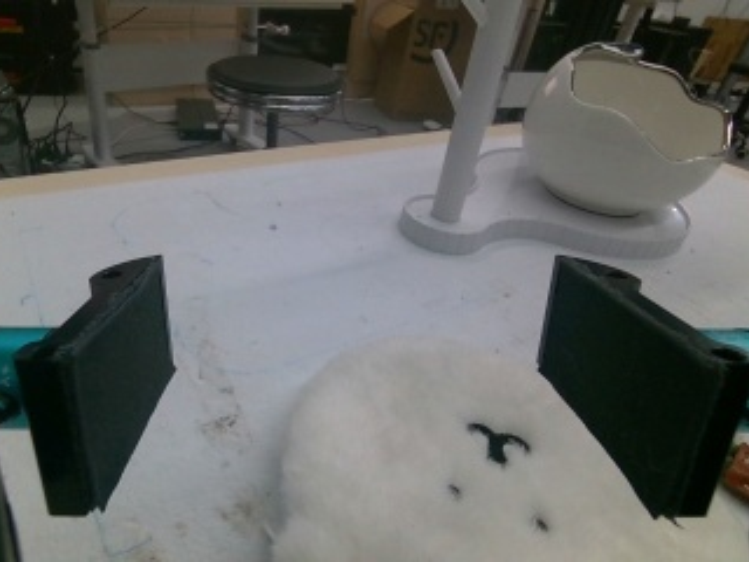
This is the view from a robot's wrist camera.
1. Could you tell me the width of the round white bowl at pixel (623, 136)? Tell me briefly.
Best guess: 125 millimetres.
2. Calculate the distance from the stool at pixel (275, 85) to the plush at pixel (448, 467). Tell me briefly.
Around 998 millimetres.
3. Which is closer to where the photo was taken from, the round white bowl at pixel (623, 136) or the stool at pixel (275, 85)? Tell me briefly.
The round white bowl sits closer.
